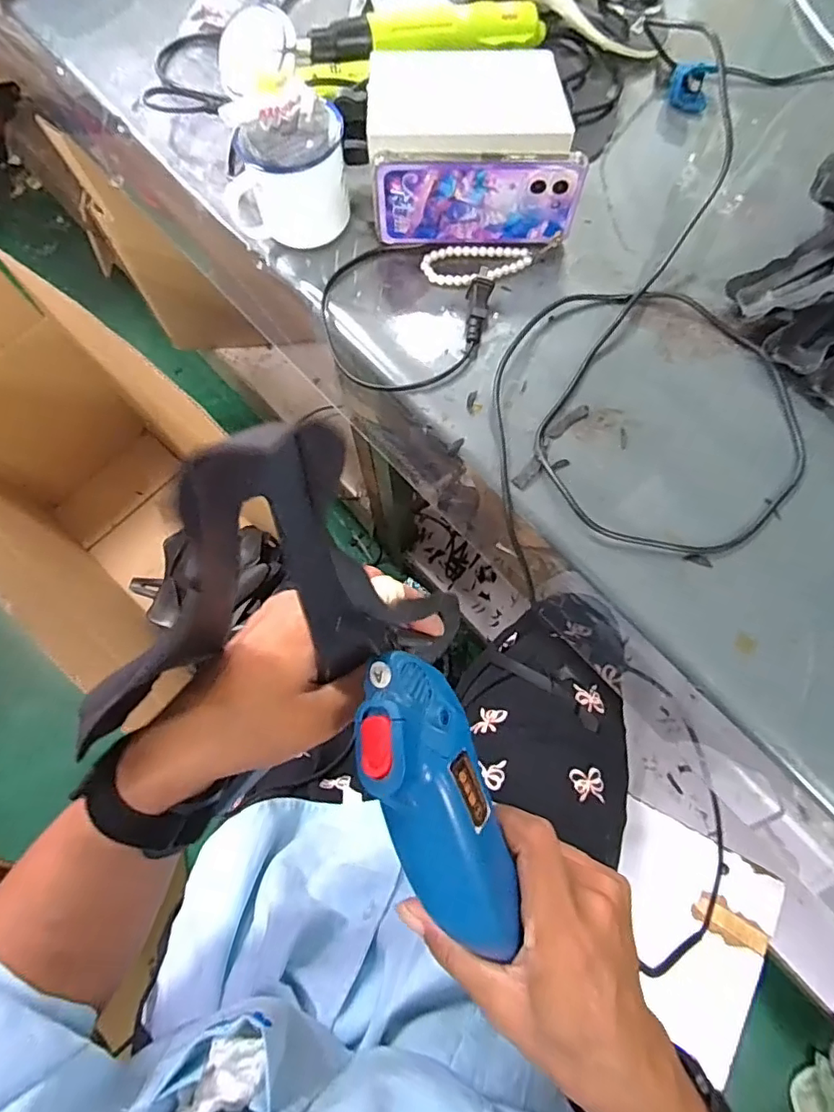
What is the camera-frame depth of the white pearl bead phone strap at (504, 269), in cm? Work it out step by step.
Edge pixels: (419, 266), (530, 265)
Physical size across the line of sight ~ 9.8 cm
Size in pixels = sqrt((530 - 419)**2 + (266 - 265)**2) = 111 px
Focal length ~ 570 px
Distance = focal length * physical size / size in pixels = 570 * 9.8 / 111 = 50.3 cm
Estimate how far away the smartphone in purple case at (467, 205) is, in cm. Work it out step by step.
Edge pixels: (373, 205), (579, 195)
Physical size across the line of sight ~ 17.2 cm
Size in pixels = sqrt((579 - 373)**2 + (205 - 195)**2) = 206 px
Distance = focal length * physical size / size in pixels = 570 * 17.2 / 206 = 47.6 cm
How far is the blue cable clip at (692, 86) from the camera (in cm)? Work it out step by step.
Edge pixels: (692, 64), (692, 115)
Physical size across the line of sight ~ 5.0 cm
Size in pixels = 115 - 64 = 51 px
Distance = focal length * physical size / size in pixels = 570 * 5.0 / 51 = 55.9 cm
